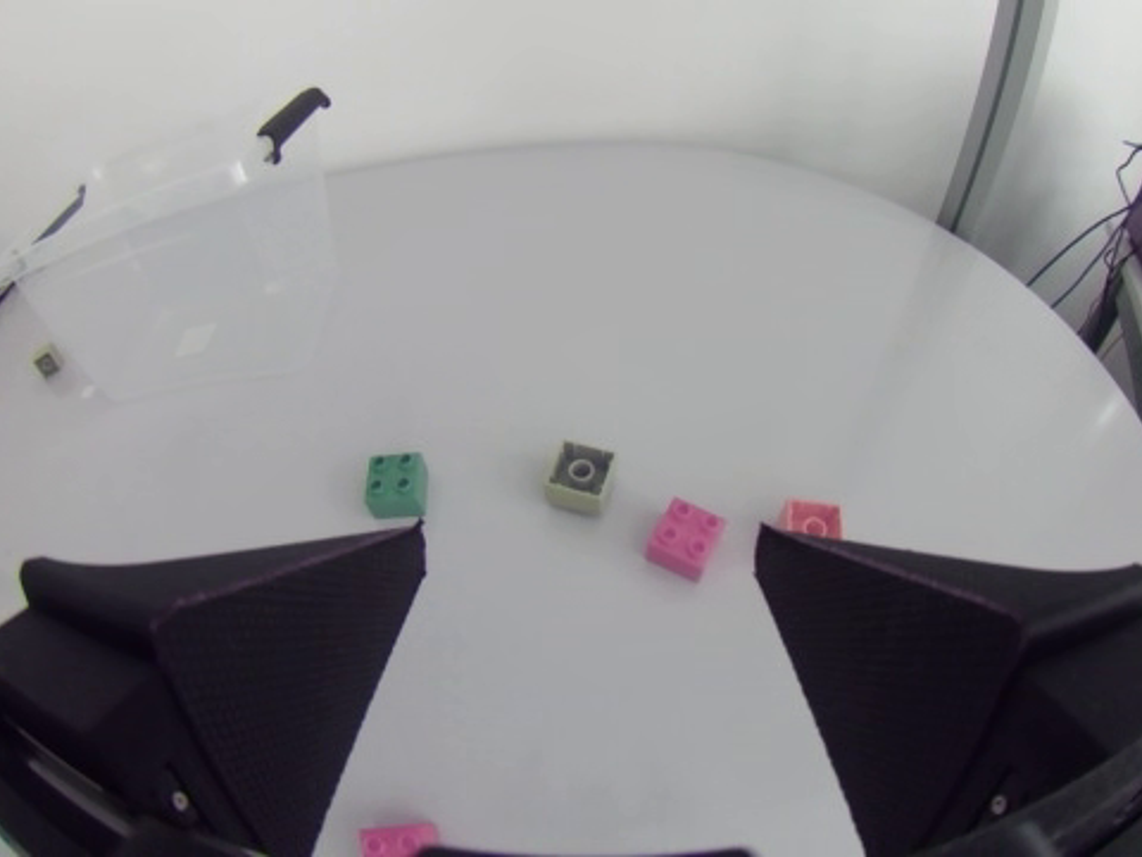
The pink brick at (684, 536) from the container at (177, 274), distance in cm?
about 33 centimetres
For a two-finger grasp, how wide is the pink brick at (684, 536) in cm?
about 3 centimetres
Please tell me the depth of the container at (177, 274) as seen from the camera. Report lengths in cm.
about 24 centimetres
